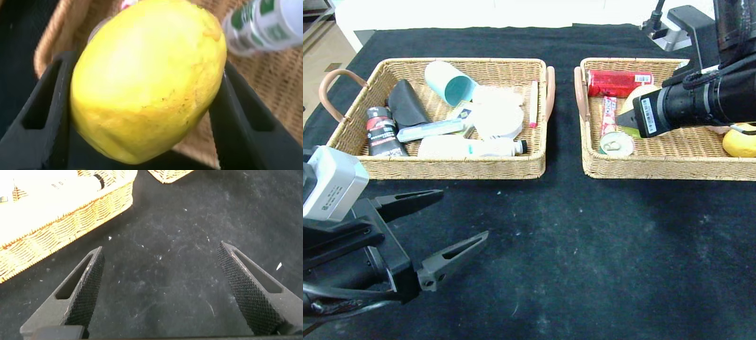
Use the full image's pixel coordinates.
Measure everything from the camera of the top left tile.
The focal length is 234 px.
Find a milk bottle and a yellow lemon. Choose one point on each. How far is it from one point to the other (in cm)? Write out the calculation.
Milk bottle: at (294, 8), depth ≈ 14.9 cm
Yellow lemon: at (147, 76), depth ≈ 8.5 cm
Offset across the image ≈ 11.0 cm
Depth offset = 14.9 - 8.5 = 6.4 cm
Distance = √(offset across the image² + depth offset²) = √(11.0² + 6.4²) = 12.7 cm
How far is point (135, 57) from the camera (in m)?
0.088
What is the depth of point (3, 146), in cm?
7.8
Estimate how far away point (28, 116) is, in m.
0.092
